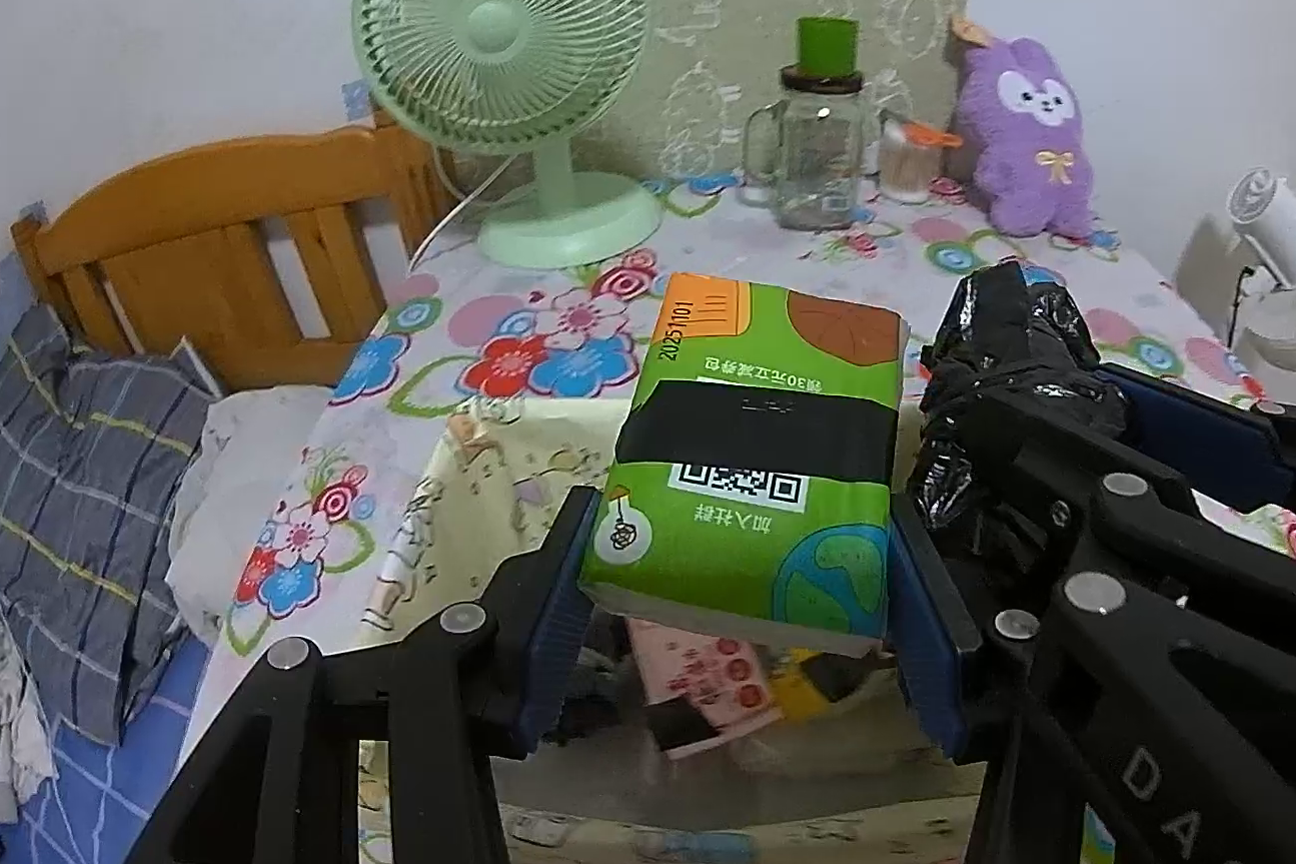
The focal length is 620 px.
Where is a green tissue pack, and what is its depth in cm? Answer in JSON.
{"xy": [759, 435], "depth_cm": 11.1}
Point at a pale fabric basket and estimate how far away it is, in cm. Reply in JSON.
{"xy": [488, 465], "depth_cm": 22.7}
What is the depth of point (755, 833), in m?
0.11
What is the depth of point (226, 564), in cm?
32.8
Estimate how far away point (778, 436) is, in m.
0.11
